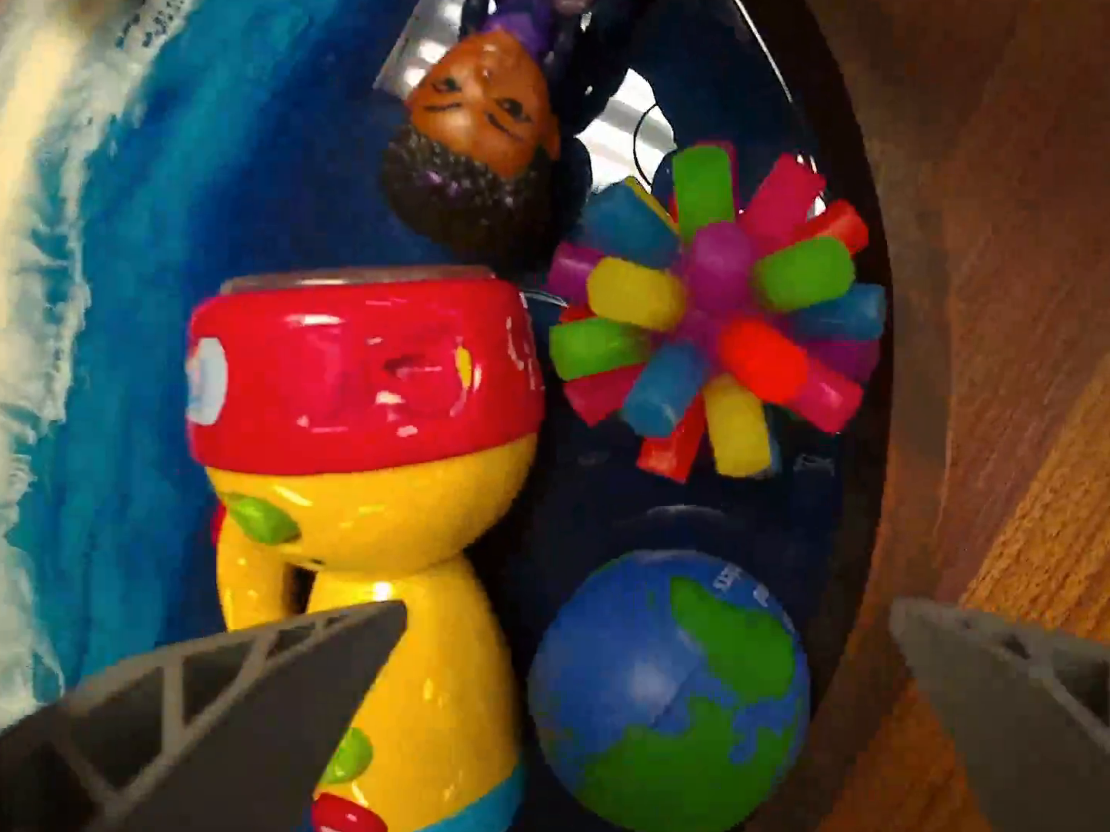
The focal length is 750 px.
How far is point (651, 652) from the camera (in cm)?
14.7
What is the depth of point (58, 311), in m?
0.221
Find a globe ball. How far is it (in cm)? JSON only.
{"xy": [668, 694], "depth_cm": 14.3}
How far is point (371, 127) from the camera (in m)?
0.209
